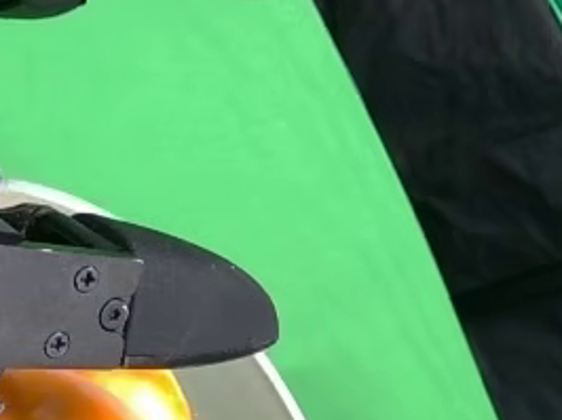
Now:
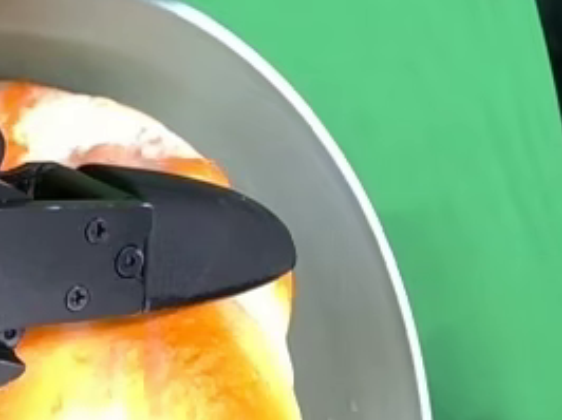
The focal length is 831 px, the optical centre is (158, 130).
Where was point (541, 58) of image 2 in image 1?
[404, 207]
